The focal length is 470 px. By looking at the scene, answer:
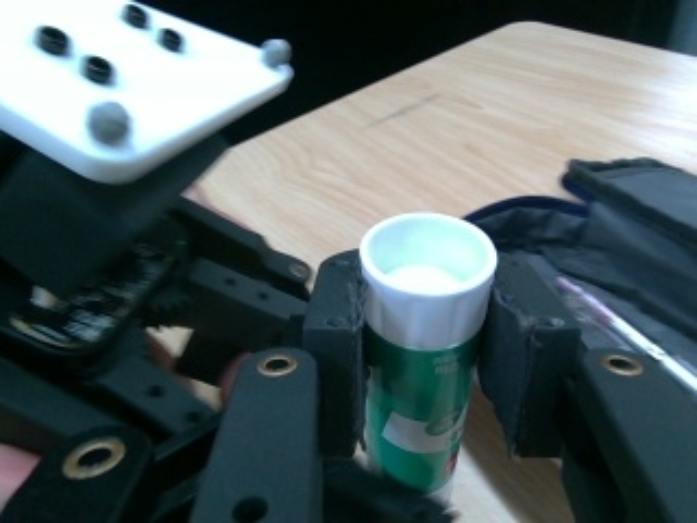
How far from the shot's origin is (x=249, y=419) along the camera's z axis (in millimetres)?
73

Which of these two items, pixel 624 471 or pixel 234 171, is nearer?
pixel 624 471

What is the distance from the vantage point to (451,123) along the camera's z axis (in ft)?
1.347

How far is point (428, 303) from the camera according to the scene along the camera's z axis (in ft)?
0.316

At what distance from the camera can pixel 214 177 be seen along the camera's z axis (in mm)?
420

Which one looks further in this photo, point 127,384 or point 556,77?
point 556,77

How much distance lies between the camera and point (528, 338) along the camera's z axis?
0.089 metres

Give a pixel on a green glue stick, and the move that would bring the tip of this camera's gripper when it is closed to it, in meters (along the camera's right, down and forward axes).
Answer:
(423, 378), offset (0.000, 0.018, -0.004)

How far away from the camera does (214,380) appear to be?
153 mm

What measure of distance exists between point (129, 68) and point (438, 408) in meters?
0.093

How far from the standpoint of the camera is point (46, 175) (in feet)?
0.213

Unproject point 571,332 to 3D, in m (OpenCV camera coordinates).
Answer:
(0.043, 0.014, 0.087)

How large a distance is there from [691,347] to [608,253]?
60 mm

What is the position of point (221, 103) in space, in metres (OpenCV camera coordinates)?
(-0.019, -0.024, 0.073)

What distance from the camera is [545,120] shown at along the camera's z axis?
0.385 m

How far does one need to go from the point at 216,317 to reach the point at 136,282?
0.099 ft

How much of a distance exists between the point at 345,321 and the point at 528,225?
0.650 feet

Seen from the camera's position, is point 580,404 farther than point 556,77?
No
